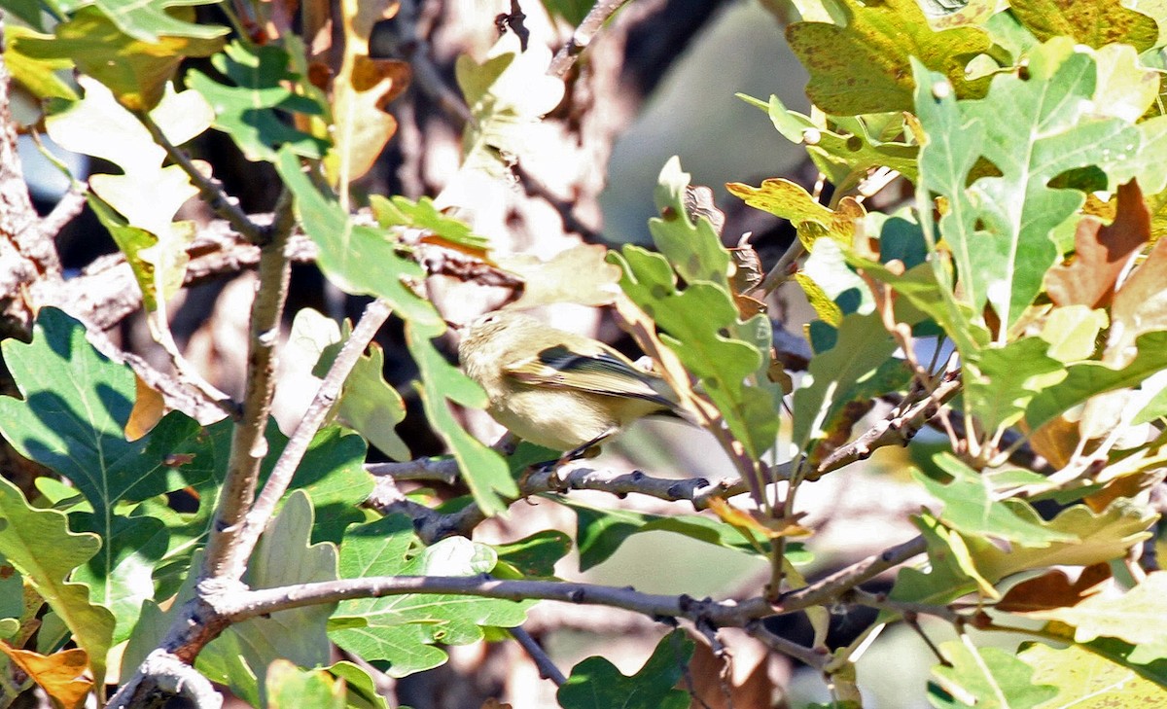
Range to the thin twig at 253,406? 0.717 m
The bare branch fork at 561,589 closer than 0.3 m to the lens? no
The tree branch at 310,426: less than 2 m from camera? yes
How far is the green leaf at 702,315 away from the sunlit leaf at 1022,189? 0.169 m
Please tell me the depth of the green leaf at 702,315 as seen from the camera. 0.673 m
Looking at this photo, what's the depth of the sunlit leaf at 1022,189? 0.735 m
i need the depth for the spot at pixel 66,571 0.819 m
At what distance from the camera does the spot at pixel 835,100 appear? 0.874 m
